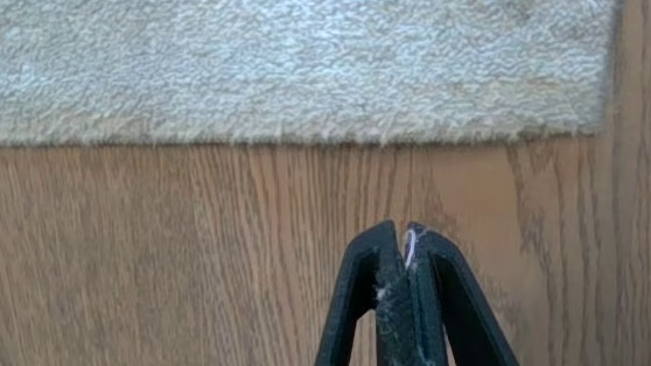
### Work out how far the point at (x=361, y=120) is from the camera's viewpoint. (in mm) Return JSON.
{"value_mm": 403}

### Estimate the real-world distance between the point at (x=257, y=325) and the point at (x=638, y=164). (in mm) Return JSON.
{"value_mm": 245}

### Give the depth of the point at (x=638, y=164) relative to the camera. (in mm) Return JSON.
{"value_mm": 432}

### How far are the point at (x=217, y=60) and the point at (x=323, y=260) from each other? (in mm) Return JSON.
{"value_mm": 132}

### how far away is the point at (x=361, y=120) from the point at (x=263, y=32)
(in mm) Return JSON.
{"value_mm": 68}

### Which has more distance from the camera: the point at (x=50, y=316) or the point at (x=217, y=60)? Return JSON.
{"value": "point at (x=50, y=316)"}

### Work out how far the point at (x=257, y=325) is from the camera's viewpoint. (in mm) Return JSON.
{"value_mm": 474}

